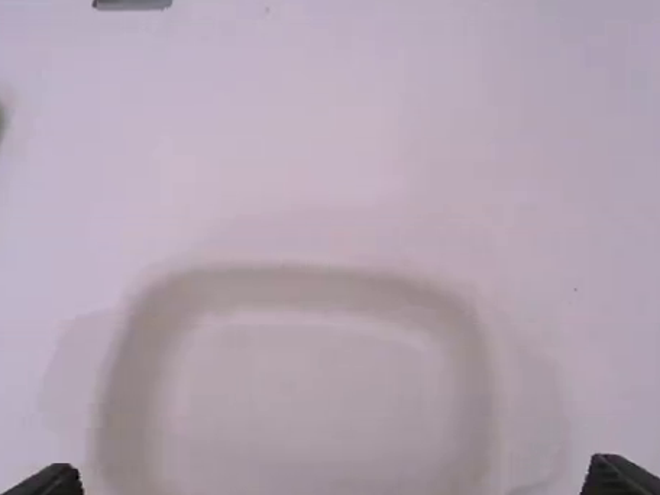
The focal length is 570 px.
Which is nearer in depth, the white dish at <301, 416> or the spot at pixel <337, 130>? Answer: The white dish at <301, 416> sits closer.
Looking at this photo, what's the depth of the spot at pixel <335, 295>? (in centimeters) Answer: 30.3 centimeters.
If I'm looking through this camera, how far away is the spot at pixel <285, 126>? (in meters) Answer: Estimated at 0.385 meters.
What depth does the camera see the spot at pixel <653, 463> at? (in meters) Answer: Depth: 0.265 meters.
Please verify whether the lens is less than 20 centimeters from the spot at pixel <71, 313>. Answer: no
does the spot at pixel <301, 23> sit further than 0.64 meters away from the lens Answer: no
